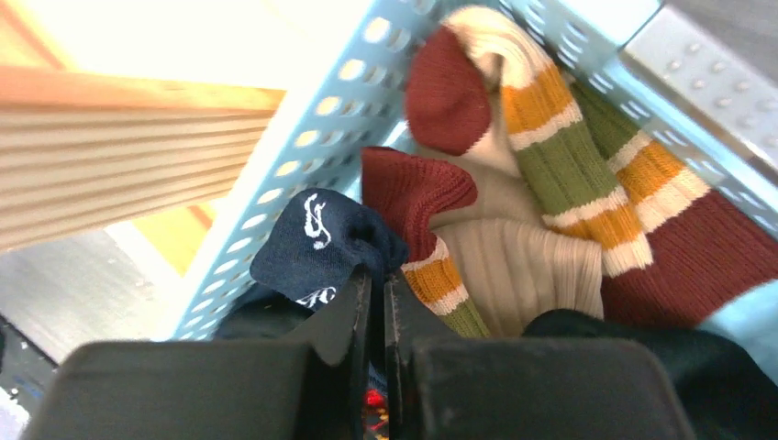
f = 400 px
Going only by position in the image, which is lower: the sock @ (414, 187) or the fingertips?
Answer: The fingertips
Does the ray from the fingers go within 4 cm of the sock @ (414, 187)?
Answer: Yes
